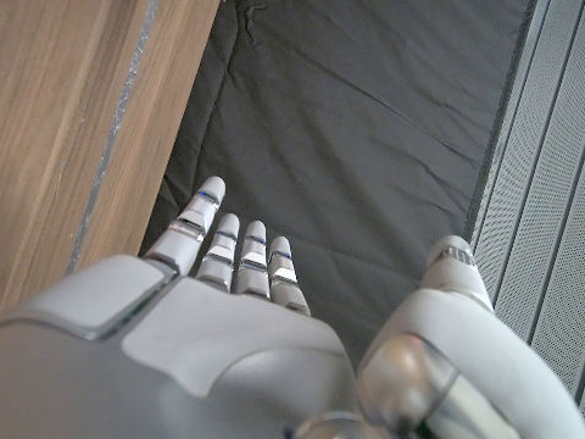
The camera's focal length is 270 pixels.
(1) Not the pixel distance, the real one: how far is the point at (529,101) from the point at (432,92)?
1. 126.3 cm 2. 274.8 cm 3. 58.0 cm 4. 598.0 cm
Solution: 1.
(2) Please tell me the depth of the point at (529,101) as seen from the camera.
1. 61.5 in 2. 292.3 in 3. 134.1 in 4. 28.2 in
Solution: 1.
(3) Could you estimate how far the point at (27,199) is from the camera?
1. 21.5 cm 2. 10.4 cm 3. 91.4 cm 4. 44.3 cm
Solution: 1.
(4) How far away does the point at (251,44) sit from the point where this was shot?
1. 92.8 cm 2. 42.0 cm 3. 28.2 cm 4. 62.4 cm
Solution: 4.
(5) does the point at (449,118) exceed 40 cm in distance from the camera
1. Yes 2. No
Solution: 1.
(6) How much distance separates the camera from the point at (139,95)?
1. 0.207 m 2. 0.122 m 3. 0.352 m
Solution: 3.
